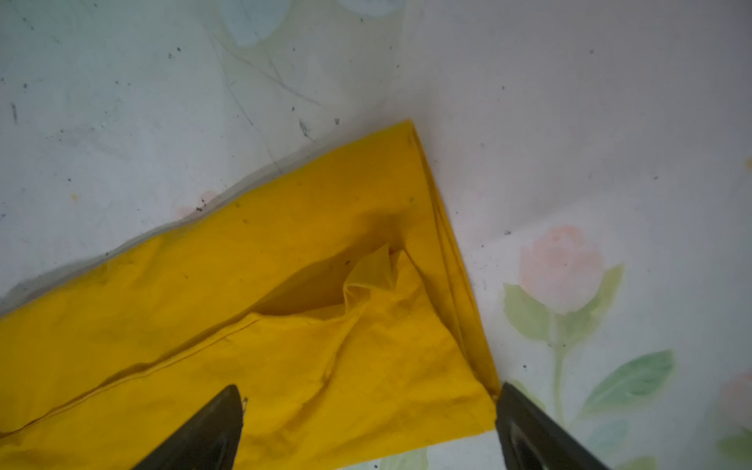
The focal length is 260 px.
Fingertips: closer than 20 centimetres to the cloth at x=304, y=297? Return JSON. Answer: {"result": true}
